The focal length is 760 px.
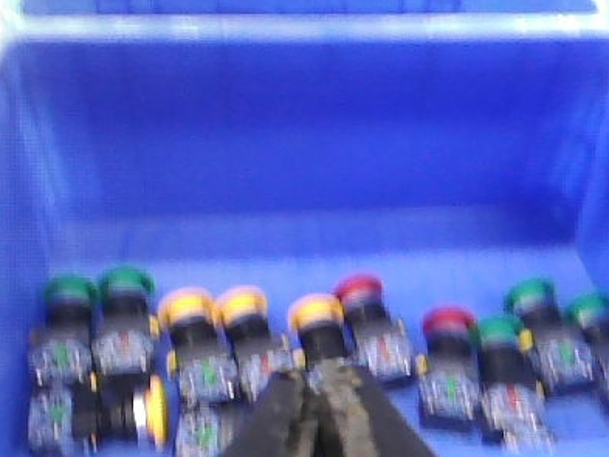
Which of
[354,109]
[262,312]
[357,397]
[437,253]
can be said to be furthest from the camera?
[437,253]

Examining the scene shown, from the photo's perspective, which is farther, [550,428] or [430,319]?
[430,319]

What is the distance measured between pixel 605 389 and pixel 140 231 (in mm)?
342

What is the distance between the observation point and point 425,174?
0.583 metres

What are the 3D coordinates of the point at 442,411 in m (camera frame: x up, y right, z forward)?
(-0.110, 0.083, 0.455)

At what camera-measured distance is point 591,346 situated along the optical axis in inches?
19.43

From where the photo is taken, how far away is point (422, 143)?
56.2 cm

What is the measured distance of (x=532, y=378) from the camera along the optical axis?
471 millimetres

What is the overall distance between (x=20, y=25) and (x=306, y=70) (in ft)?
0.588

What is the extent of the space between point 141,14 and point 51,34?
1.041 ft

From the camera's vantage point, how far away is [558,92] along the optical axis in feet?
1.792

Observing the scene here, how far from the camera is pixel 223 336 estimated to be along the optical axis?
489 mm

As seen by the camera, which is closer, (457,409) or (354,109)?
(457,409)

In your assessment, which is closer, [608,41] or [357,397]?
[357,397]

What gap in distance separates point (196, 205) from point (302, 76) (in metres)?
0.134

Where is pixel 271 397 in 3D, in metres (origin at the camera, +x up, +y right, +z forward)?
(-0.022, -0.004, 0.101)

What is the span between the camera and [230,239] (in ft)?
1.895

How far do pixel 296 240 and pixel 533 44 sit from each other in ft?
0.715

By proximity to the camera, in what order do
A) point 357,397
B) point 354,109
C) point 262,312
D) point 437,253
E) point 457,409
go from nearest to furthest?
point 357,397, point 457,409, point 262,312, point 354,109, point 437,253

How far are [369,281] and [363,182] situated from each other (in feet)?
0.311

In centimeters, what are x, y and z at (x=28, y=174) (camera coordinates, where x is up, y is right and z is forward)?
(3.5, -17.8, 50.0)

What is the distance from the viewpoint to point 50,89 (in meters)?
0.495

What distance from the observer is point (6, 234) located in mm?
445
